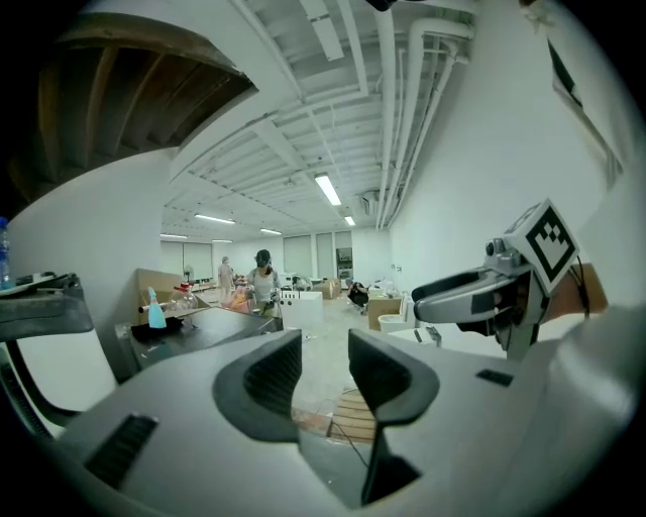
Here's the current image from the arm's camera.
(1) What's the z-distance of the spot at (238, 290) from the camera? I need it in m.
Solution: Around 3.31m
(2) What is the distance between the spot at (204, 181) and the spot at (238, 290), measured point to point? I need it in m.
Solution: Around 2.45m
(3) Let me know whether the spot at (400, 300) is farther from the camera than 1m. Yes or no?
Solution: Yes
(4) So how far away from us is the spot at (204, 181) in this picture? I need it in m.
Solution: Around 2.10m
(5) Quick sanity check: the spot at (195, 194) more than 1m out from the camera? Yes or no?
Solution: Yes
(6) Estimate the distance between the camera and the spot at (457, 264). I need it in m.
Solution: Around 1.07m
